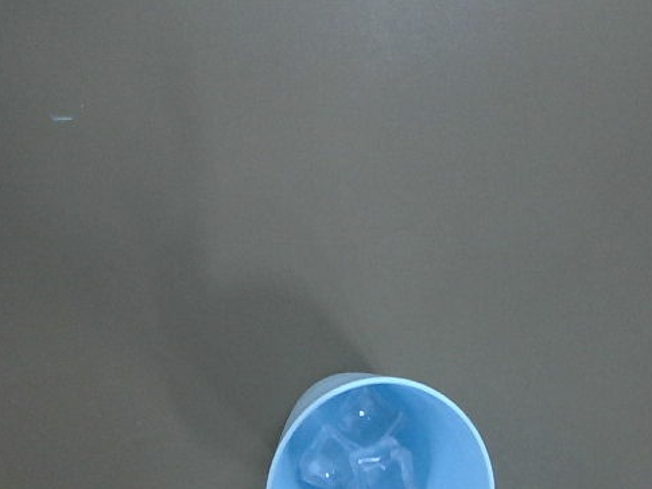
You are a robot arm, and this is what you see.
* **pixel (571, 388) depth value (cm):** 29.9
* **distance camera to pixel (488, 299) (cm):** 29.8
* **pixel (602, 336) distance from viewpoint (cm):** 30.3
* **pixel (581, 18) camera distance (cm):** 31.2
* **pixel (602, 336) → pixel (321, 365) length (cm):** 14.0
